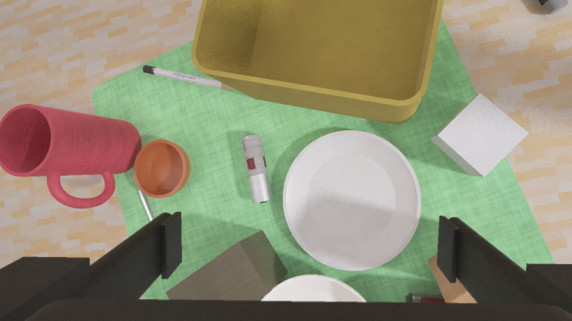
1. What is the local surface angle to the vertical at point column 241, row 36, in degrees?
0
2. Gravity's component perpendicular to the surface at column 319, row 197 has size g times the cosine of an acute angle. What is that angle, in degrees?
0
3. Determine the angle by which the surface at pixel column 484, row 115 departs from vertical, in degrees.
90
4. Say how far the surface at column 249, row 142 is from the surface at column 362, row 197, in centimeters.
13.0
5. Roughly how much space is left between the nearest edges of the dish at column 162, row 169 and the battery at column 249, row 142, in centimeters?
6.5
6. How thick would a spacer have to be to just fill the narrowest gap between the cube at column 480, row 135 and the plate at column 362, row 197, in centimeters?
3.1
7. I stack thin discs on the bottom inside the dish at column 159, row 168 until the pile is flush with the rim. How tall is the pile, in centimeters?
1.8
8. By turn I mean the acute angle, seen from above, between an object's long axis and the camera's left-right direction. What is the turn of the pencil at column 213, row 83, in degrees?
14
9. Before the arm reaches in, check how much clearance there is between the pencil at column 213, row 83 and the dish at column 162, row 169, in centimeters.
7.0
